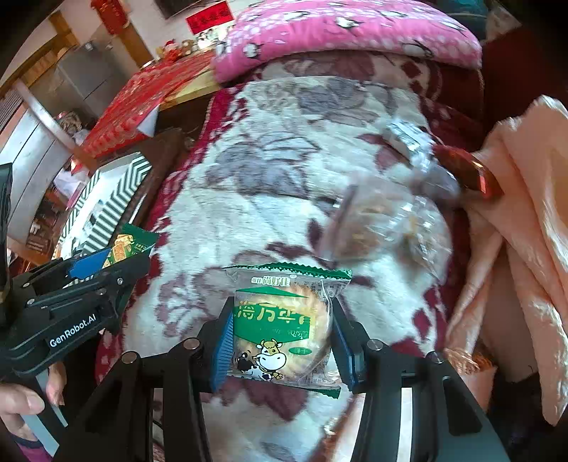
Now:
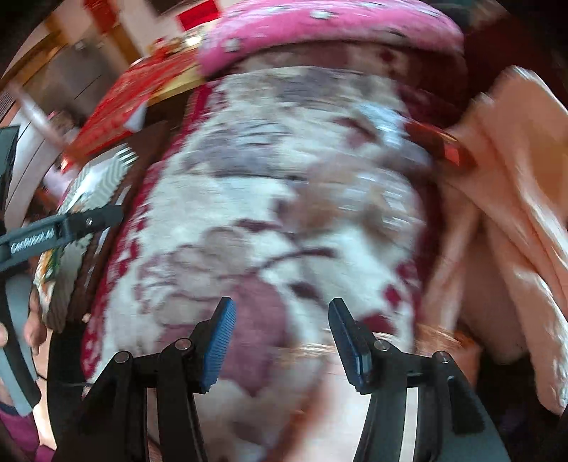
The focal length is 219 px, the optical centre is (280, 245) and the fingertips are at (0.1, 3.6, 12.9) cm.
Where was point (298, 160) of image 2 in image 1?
[329, 180]
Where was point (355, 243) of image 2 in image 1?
[389, 271]
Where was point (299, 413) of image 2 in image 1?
[331, 434]
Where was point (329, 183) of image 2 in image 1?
[363, 208]
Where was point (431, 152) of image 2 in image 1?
[459, 178]
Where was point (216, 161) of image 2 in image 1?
[241, 177]
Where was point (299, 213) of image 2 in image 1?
[332, 239]
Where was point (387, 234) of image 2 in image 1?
[419, 262]
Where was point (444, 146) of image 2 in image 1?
[474, 175]
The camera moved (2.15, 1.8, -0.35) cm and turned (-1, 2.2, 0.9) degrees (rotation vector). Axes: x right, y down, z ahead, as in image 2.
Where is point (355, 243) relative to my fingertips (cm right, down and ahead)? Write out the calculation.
Same point in image 1: (389, 271)
Lens distortion: too large to triangulate
Depth: about 16.5 cm
Right of the camera: about 5.9 cm
Down from the camera: about -0.2 cm
Offset = (right, down, depth) - fingertips = (5.9, -0.2, 16.5) - (0.1, 3.6, 12.9) = (5.8, -3.8, 3.6) cm
Between the fingers? no
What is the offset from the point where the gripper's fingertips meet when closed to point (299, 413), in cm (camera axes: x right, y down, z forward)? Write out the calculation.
Same point in image 1: (331, 434)
Lens distortion: too large to triangulate
Depth: about 12.0 cm
Right of the camera: about 1.3 cm
Down from the camera: about 11.8 cm
Offset = (right, down, depth) - fingertips = (1.3, 11.8, 12.0) - (0.1, 3.6, 12.9) = (1.2, 8.2, -0.9) cm
Between the fingers? no
